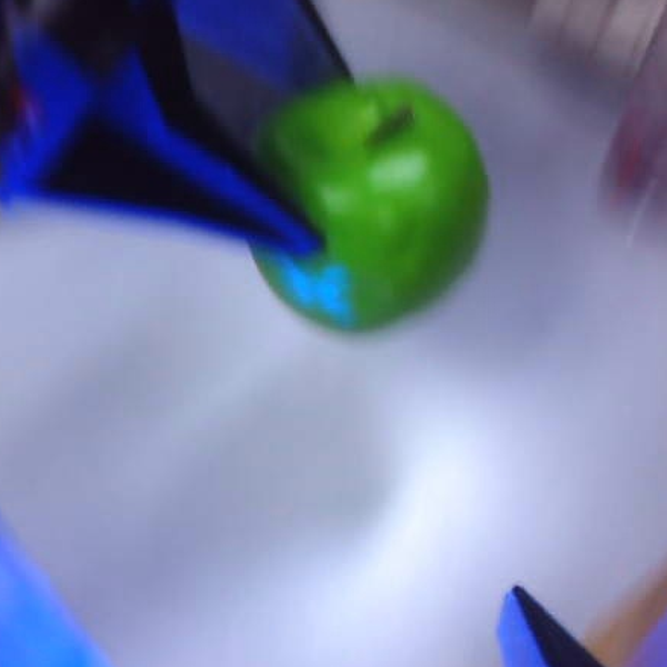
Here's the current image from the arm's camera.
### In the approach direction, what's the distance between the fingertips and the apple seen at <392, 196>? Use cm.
Roughly 13.0 cm

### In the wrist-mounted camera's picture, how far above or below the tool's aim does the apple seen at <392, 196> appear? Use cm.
Up: 1.0 cm

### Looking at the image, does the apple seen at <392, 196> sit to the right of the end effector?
Yes

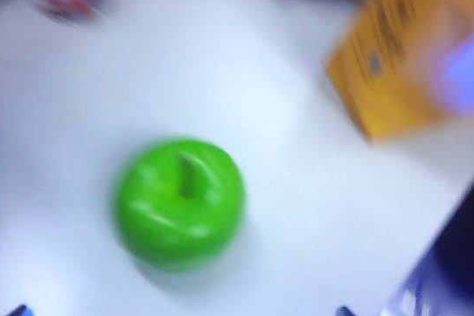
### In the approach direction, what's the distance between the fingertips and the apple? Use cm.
Roughly 10.7 cm

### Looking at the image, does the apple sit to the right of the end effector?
No

